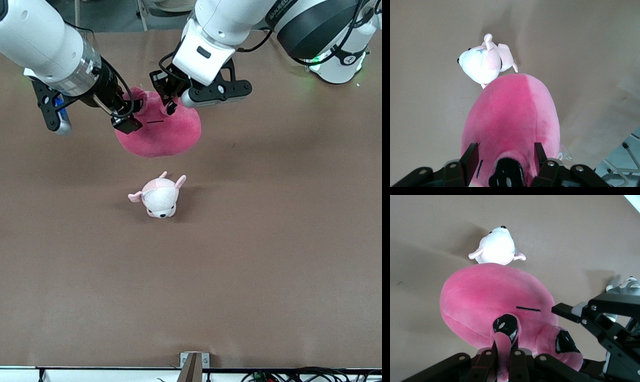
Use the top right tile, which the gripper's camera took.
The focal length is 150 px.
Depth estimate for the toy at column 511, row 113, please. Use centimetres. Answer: 17.3
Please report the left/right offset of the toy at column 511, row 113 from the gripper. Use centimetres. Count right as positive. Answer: 0.6
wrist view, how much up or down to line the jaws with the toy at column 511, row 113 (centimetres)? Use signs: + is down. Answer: -3.7
